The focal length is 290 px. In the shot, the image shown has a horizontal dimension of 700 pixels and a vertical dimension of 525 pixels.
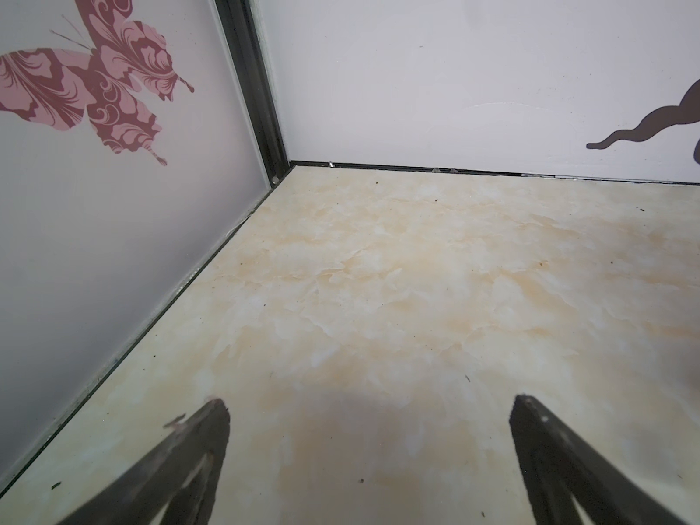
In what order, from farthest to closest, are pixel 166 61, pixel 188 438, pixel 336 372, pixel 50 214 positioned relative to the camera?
pixel 166 61 > pixel 50 214 > pixel 336 372 > pixel 188 438

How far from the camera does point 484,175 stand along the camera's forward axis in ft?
1.259

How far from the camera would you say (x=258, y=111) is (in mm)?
443

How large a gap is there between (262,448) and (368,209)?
0.252 m

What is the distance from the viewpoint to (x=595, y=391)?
18.2 cm

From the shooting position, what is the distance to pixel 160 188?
329mm

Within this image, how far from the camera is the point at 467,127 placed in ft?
1.306

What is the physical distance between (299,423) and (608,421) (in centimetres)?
18.9

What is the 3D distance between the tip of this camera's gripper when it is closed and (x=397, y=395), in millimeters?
111

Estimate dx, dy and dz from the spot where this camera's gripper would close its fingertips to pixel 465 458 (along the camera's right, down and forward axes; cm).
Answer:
(6.1, 5.8, 7.2)

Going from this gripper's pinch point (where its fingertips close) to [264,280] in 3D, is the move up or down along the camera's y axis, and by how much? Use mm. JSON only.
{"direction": "up", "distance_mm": 32}

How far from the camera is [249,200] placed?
1.496 feet

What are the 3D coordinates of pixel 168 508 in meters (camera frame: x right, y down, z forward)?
(-0.047, 0.060, 0.083)

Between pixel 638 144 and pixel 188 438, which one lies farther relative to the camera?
pixel 638 144

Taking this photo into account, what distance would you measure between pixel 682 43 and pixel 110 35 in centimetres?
58.0

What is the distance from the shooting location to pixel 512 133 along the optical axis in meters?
0.385

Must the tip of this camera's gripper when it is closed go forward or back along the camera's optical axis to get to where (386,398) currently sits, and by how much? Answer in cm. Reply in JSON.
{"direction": "forward", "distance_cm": 10.2}

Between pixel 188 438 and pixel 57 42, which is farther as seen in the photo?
pixel 57 42

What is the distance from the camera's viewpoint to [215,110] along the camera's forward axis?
1.263ft

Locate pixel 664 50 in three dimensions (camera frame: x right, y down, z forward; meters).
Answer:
(0.352, -0.222, 0.293)

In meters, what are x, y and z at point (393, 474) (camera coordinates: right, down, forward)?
(0.026, 0.111, 0.168)

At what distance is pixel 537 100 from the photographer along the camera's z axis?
0.356 meters

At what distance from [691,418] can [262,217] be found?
399 millimetres

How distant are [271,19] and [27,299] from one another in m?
0.392

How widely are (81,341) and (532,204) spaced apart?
0.471m

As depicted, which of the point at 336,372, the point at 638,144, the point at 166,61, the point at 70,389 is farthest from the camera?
the point at 638,144

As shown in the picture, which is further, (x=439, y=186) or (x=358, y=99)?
(x=358, y=99)
